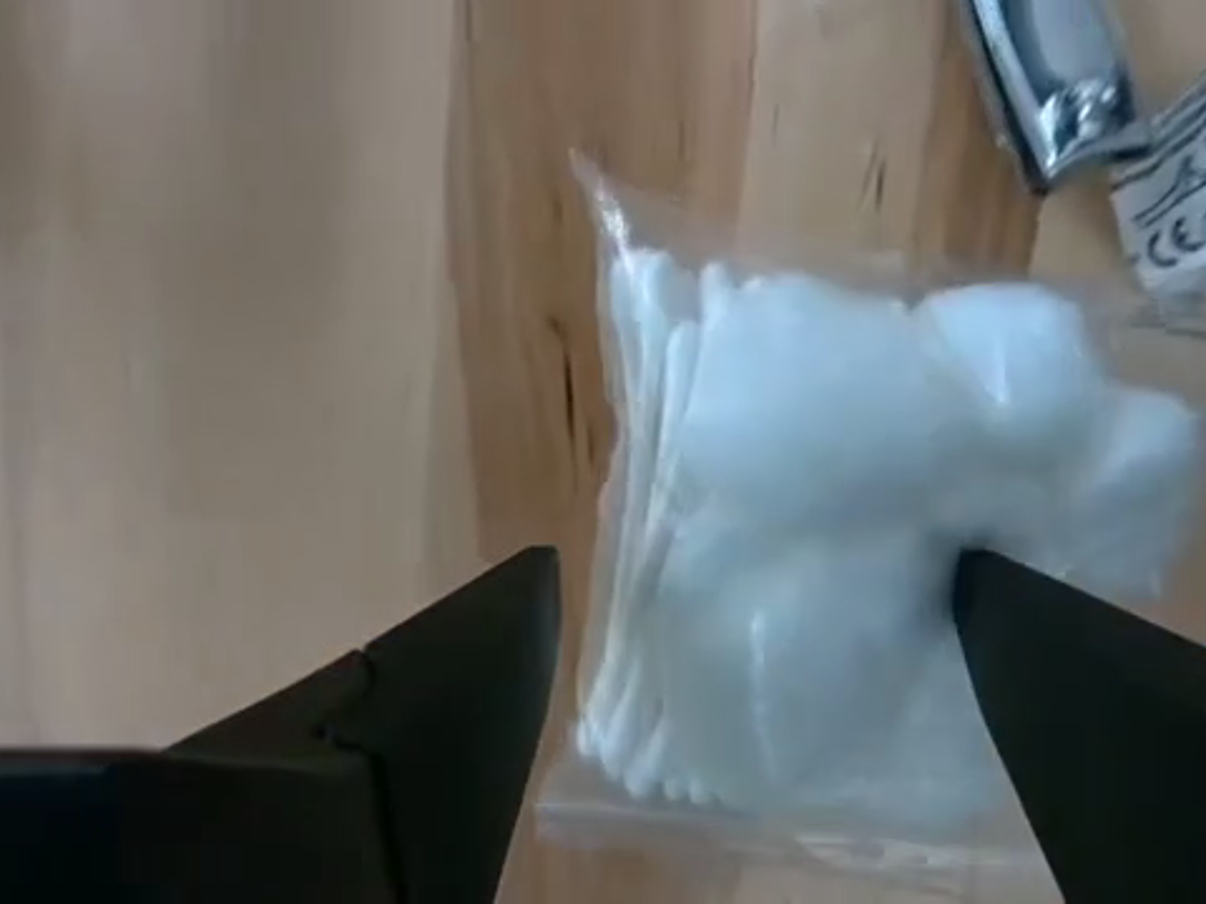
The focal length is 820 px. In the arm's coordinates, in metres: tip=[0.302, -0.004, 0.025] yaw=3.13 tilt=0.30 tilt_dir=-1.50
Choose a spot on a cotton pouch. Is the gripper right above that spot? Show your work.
Cotton pouch: pixel (847, 543)
Going straight down, the gripper lands at: (764, 600)
Gap right in the image ≈ 0.010 m
Gap up in the image ≈ 0.009 m
Image right, in the arm's axes = (cos(yaw), sin(yaw)) = (cos(3.13), sin(3.13)) = (-1.000, 0.012)
Image up, in the arm's axes = (-sin(yaw), cos(yaw)) = (-0.012, -1.000)
Move = gap right × image right + gap up × image up = 0.010 × (-1.000, 0.012) + 0.009 × (-0.012, -1.000) = (-0.010, -0.009) m
New position = tip + move = (0.302, -0.004) + (-0.010, -0.009) = (0.292, -0.013) m
Distance to move = √((-0.010)² + (-0.009)²) = 0.013 m
Lined up (within 0.02 m)? 0.013 < 0.02, so yes
